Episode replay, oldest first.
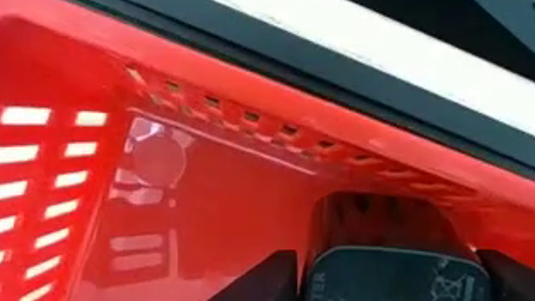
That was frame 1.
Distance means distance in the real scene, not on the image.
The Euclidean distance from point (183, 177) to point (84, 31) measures 0.060 m.
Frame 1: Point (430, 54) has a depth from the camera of 0.123 m.
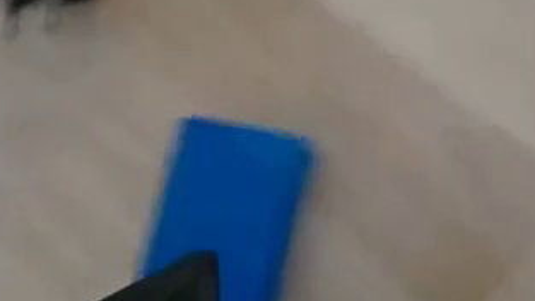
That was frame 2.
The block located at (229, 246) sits 0.139 m from the camera.
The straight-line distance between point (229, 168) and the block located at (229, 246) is 0.020 m.
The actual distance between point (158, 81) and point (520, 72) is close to 0.106 m.
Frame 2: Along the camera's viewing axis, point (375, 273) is 0.142 m out.
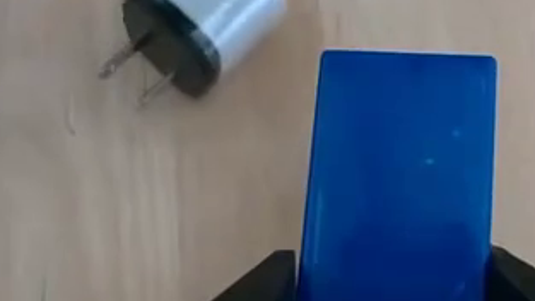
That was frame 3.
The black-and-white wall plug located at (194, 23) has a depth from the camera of 0.143 m.
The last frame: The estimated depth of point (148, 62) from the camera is 0.167 m.
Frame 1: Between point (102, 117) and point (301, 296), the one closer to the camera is point (301, 296).
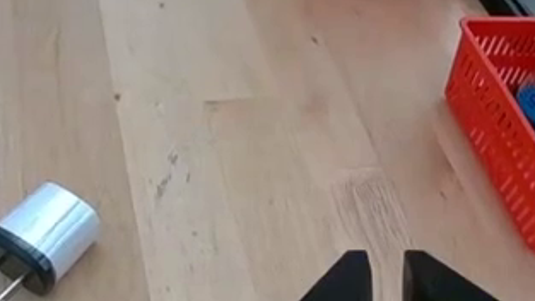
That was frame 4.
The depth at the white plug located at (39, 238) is 0.226 m.
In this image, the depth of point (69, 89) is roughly 0.310 m.
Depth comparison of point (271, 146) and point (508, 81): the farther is point (508, 81).
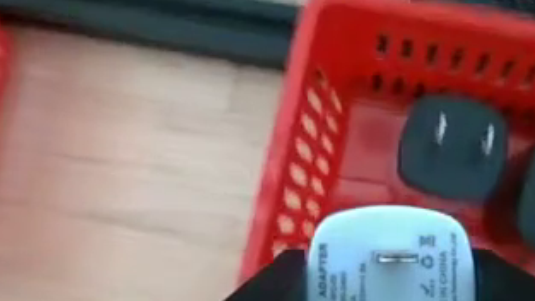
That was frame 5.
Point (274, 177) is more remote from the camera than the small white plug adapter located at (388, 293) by 0.043 m.
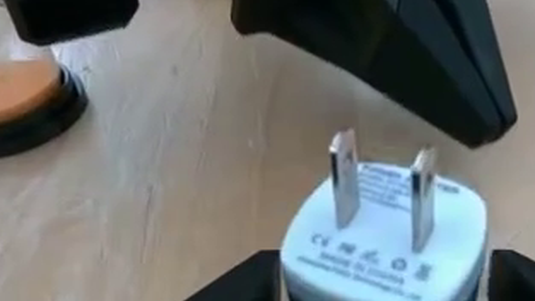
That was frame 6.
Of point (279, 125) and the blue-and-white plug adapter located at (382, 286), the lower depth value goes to the blue-and-white plug adapter located at (382, 286).
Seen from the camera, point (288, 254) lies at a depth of 0.085 m.
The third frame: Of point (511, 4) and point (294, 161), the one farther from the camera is point (511, 4).
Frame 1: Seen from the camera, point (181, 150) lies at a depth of 0.133 m.
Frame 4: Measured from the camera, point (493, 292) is 0.277 m away.
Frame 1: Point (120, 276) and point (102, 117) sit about 0.039 m from each other.
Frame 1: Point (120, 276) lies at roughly 0.136 m from the camera.
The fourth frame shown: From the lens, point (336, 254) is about 0.276 m away.
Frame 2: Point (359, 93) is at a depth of 0.155 m.
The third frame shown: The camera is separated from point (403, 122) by 0.100 m.
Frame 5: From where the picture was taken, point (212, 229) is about 0.191 m away.
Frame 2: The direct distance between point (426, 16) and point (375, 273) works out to 0.073 m.
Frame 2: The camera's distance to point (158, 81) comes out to 0.176 m.
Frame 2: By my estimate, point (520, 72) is 0.143 m from the camera.
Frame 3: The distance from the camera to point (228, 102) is 0.168 m.
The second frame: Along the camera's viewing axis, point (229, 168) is 0.145 m out.
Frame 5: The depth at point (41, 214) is 0.204 m.
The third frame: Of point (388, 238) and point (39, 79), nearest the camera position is point (388, 238).
